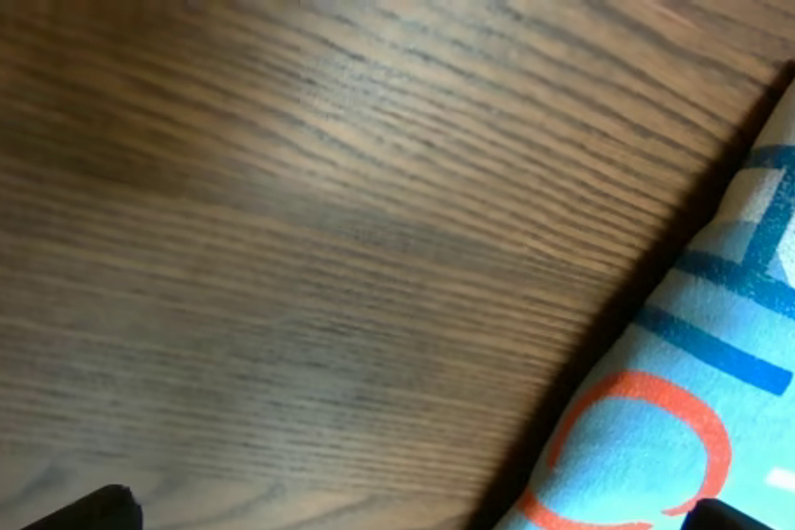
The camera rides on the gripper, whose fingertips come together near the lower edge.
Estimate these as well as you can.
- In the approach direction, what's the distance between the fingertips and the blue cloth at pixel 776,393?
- 2.5 inches
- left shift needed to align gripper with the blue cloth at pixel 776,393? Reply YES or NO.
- NO
